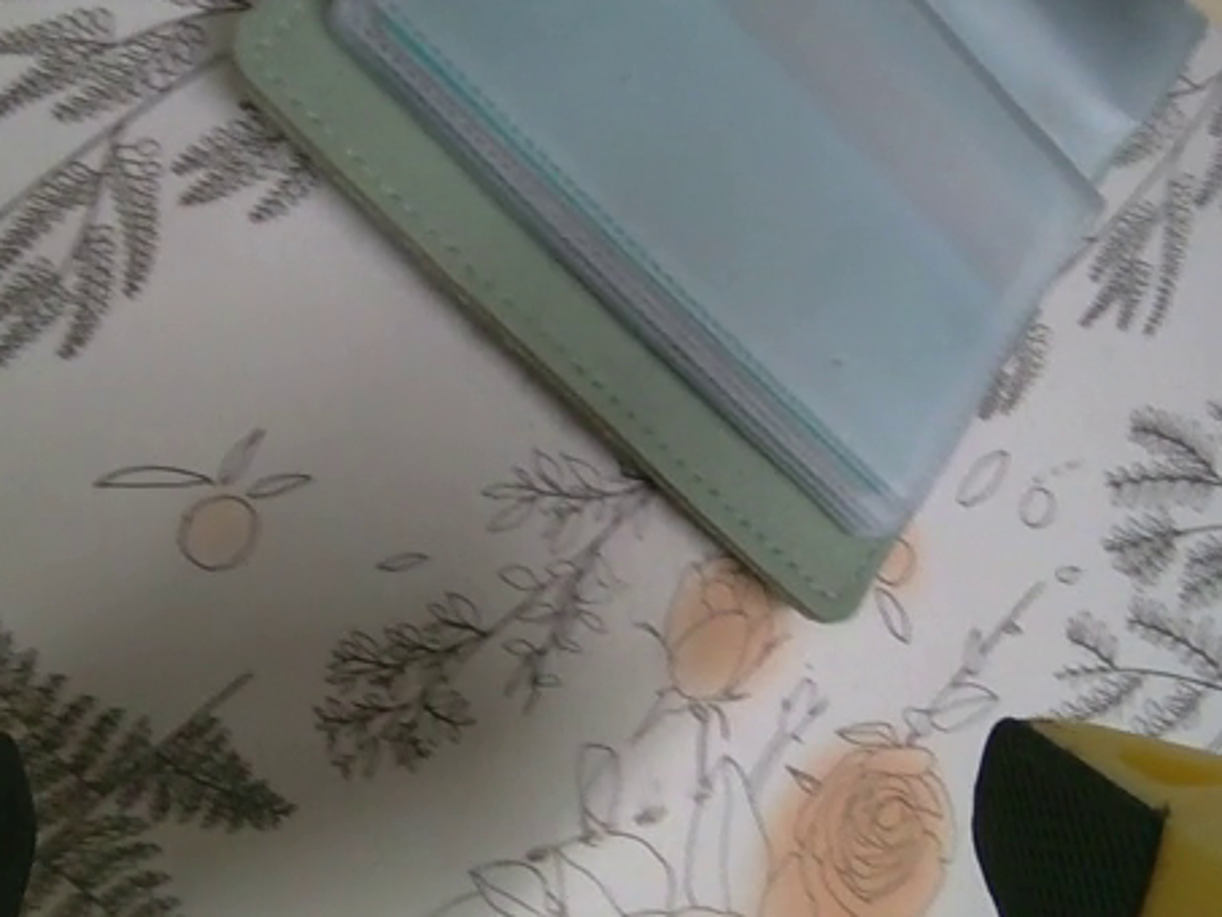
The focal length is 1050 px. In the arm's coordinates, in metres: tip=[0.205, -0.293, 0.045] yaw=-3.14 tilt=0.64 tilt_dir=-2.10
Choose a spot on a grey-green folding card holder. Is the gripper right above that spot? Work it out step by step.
Grey-green folding card holder: at (325, 98)
Going straight down, the gripper lands at: (406, 708)
Offset right in the image ≈ -0.011 m
Offset up in the image ≈ 0.068 m
Image right, in the arm's axes = (cos(yaw), sin(yaw)) = (cos(-3.14), sin(-3.14)) = (-1.000, -0.002)
Image up, in the arm's axes = (-sin(yaw), cos(yaw)) = (0.002, -1.000)
Move = offset right × image right + offset up × image up = -0.011 × (-1.000, -0.002) + 0.068 × (0.002, -1.000) = (0.011, -0.068) m
Goal = tip + move = (0.205, -0.293) + (0.011, -0.068) = (0.216, -0.361) m
Length of the move = √(0.011² + (-0.068)²) = 0.069 m
Lined up (within 0.02 m)? 0.069 ≥ 0.02, so no
